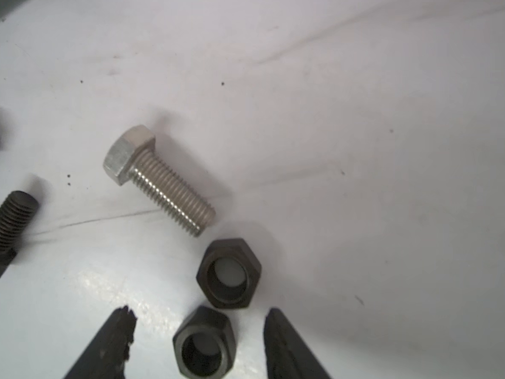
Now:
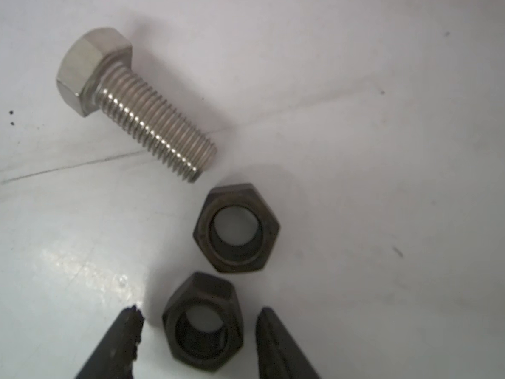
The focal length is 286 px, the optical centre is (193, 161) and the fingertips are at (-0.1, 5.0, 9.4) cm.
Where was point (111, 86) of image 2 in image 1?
[141, 167]
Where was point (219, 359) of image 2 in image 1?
[216, 377]
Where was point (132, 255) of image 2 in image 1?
[152, 289]
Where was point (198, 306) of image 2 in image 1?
[200, 333]
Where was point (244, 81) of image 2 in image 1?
[237, 160]
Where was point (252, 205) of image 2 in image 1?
[239, 258]
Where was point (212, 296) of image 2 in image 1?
[210, 326]
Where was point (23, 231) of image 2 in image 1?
[72, 265]
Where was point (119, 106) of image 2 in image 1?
[145, 180]
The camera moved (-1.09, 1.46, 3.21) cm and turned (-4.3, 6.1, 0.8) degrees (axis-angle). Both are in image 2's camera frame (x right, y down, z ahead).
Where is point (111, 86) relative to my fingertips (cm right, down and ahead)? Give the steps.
Same point in image 1: (141, 167)
Lens distortion: small, but non-square pixels can throw off triangulation
Depth by eye ≈ 8.4 cm
Right of the camera ≈ -2.4 cm
Down from the camera ≈ -2.0 cm
Offset = (right, down, depth) - fingertips = (-2.4, -2.0, 8.4) - (-0.1, 5.0, 9.4) = (-2.3, -7.0, -1.0) cm
Between the fingers? no
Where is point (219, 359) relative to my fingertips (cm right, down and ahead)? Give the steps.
Same point in image 1: (216, 377)
Lens distortion: small
Without the rotation = (216, 377) rotated by (4.3, -6.1, -0.8) degrees = (188, 344)
Shift in x = 188 - 219 = -31 px
Pixels from centre = 188 - 193 = -5 px
Depth = (focal length · move right - pixels from centre · move ahead) / shift = (286 · (-1.09) - (-5) · 3.21) / (-31) = (-311.74 - (-16.05)) / (-31) = -295.69 / (-31) = 9.5 cm
Right of the camera ≈ 0.9 cm
Down from the camera ≈ 6.2 cm
Offset = (right, down, depth) - fingertips = (0.9, 6.2, 9.5) - (-0.1, 5.0, 9.4) = (1.0, 1.2, 0.1) cm
Between the fingers? maybe
